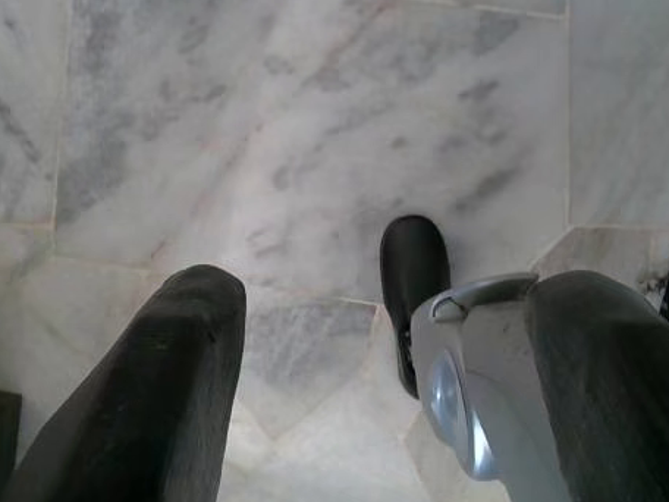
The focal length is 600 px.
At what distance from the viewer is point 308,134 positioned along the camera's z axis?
61.6cm

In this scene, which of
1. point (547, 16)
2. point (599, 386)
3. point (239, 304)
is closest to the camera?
point (599, 386)

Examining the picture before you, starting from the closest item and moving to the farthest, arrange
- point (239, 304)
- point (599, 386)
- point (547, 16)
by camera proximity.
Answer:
point (599, 386) → point (239, 304) → point (547, 16)

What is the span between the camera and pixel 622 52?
0.591m

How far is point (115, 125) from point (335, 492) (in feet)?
1.512

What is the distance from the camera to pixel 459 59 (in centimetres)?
59.9

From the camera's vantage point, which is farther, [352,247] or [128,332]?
[352,247]

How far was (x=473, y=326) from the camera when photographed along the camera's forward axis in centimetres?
29.6

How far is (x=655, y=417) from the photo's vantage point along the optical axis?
63mm

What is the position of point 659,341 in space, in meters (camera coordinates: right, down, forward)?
(0.040, 0.011, 0.072)

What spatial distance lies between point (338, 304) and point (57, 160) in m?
0.338

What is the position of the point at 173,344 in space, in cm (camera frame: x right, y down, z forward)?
(-1.9, 1.1, 7.1)

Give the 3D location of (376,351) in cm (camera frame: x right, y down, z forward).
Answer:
(4.5, 10.7, 63.2)

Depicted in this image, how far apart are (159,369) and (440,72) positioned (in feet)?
1.912

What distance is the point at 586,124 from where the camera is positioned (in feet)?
1.968

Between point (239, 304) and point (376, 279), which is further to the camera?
point (376, 279)

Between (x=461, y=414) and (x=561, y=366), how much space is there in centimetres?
21.6

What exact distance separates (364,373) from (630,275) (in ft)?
0.971

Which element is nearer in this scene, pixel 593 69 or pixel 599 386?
pixel 599 386

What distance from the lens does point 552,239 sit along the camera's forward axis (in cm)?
61.2

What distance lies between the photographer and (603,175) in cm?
60.3

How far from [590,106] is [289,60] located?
0.309 metres

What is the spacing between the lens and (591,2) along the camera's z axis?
58.7 cm
